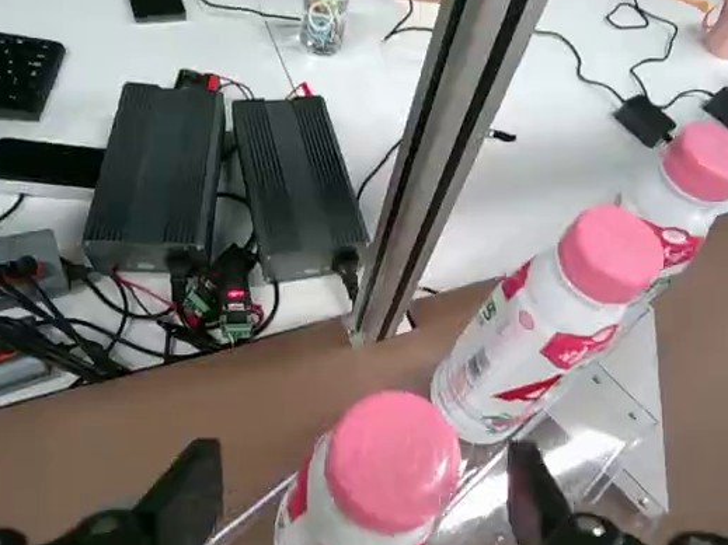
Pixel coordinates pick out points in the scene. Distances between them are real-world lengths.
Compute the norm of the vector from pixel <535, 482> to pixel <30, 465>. The actual distance between pixel <535, 482> and pixel <30, 465> is close to 0.52 m.
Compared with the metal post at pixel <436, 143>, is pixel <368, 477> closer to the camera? yes
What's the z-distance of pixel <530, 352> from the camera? Pixel <530, 352> lies at roughly 0.26 m from the camera.
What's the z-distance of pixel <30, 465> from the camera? In this image, the depth of pixel <30, 465> is roughly 0.49 m.
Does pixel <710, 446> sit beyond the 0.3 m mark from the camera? yes
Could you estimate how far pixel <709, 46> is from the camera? The range from the camera to pixel <709, 46> is 1.06 m.
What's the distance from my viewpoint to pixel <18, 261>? The photo places pixel <18, 261> at a depth of 0.55 m.
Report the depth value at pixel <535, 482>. Pixel <535, 482> has a depth from the camera of 0.11 m.
